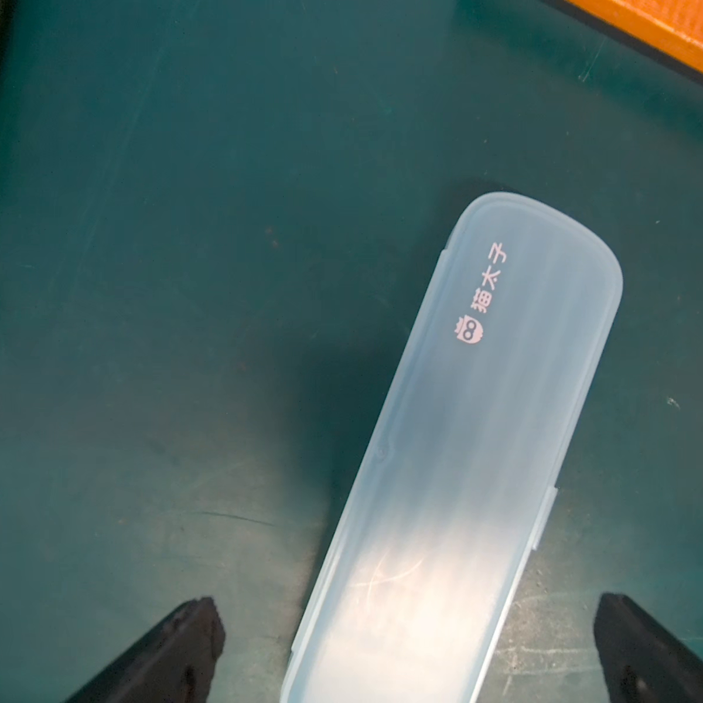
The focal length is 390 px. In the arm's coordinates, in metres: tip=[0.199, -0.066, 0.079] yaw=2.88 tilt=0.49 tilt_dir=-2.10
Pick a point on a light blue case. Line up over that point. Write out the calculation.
Light blue case: pixel (451, 496)
Going straight down, the gripper lands at: (385, 509)
Error right in the image ≈ 0.028 m
Error up in the image ≈ 0.004 m
Image right, in the arm's axes = (cos(yaw), sin(yaw)) = (cos(2.88), sin(2.88)) = (-0.966, 0.259)
Image up, in the arm's axes = (-sin(yaw), cos(yaw)) = (-0.259, -0.966)
Move = error right · image right + error up · image up = 0.028 · (-0.966, 0.259) + 0.004 · (-0.259, -0.966) = (-0.028, 0.003) m
Goal = tip + move = (0.199, -0.066) + (-0.028, 0.003) = (0.171, -0.063) m
Length of the move = √((-0.028)² + 0.003²) = 0.028 m
Lined up before moving (within 0.02 m)? 0.028 ≥ 0.02, so no
